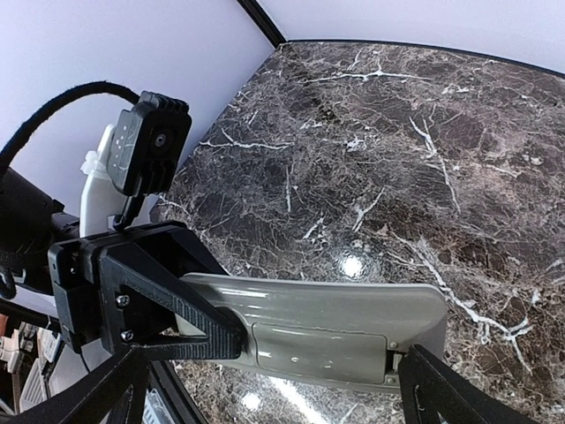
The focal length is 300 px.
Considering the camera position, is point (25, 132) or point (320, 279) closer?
point (25, 132)

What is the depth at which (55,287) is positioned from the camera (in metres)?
0.131

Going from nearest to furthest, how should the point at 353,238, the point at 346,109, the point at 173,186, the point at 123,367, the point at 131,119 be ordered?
the point at 123,367 < the point at 131,119 < the point at 353,238 < the point at 346,109 < the point at 173,186

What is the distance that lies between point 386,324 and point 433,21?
537 millimetres

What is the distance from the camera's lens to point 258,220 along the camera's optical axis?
0.480 m

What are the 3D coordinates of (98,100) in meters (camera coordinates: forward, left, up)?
(0.553, 0.383, 0.245)

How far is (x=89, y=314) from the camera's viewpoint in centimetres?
13.8

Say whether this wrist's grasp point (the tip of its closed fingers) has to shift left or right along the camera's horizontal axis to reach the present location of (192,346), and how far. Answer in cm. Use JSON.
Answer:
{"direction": "left", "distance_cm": 3.9}

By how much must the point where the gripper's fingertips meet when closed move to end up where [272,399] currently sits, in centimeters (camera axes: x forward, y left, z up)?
(23.5, 0.3, -18.0)

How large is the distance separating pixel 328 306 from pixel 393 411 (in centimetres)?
24.5

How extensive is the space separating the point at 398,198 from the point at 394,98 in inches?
7.20

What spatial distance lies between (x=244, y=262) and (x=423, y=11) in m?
0.522

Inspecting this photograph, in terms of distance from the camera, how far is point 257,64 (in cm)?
77.1

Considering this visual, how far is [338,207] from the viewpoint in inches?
16.03

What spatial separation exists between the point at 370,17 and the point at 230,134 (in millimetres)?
387

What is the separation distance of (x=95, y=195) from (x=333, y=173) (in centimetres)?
34.5

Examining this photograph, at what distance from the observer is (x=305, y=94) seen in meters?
0.563

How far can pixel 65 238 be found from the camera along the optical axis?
0.583 ft

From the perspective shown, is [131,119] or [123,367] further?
[131,119]

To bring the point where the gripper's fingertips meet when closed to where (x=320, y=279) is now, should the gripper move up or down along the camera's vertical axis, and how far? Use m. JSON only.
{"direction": "down", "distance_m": 0.032}

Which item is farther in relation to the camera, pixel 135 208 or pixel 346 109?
pixel 346 109

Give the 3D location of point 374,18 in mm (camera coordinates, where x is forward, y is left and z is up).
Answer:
(491, -198, 382)

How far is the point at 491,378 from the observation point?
0.696ft

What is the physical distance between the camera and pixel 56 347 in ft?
2.265

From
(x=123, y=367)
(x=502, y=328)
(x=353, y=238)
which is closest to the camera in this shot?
(x=123, y=367)

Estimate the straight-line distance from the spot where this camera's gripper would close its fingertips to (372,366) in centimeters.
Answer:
3.7

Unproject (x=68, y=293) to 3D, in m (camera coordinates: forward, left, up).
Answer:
(0.127, 0.106, -0.042)
